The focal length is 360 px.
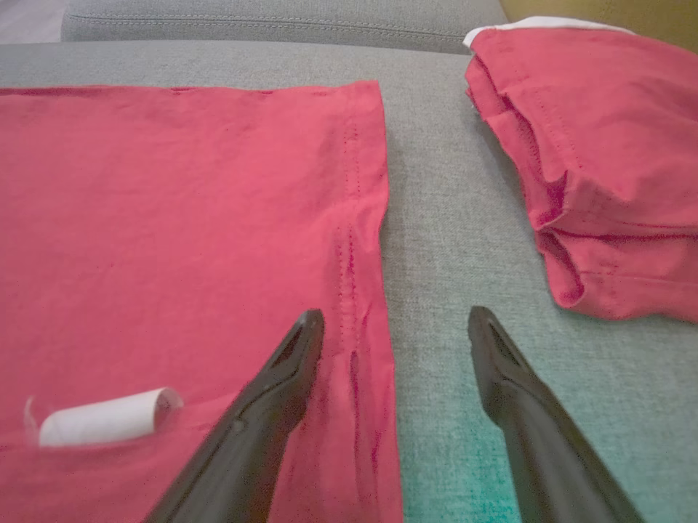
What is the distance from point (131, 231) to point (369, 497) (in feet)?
0.400

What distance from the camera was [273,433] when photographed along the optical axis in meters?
0.072

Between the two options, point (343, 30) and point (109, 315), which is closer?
point (109, 315)

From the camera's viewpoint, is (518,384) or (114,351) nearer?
(518,384)

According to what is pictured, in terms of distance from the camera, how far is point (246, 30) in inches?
16.18

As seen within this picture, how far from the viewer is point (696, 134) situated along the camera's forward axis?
0.132 metres

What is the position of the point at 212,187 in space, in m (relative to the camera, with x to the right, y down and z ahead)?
(-0.054, -0.029, 0.153)

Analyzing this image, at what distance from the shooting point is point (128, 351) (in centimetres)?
11.1

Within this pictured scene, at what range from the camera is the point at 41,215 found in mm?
145

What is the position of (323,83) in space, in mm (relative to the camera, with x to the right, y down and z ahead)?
(-14, -104, 221)

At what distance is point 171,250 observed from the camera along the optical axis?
0.134 m

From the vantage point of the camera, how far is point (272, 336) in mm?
110

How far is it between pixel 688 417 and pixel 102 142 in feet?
0.826

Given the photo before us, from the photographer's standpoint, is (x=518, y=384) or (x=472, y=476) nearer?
(x=518, y=384)

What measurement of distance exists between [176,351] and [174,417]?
0.84 inches

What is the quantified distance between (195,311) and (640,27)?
48.7 cm

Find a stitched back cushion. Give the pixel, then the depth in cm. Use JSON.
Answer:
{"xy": [251, 25], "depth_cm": 40.9}

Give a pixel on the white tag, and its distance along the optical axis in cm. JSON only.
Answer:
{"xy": [105, 420], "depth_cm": 8.9}

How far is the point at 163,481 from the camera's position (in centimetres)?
8.4
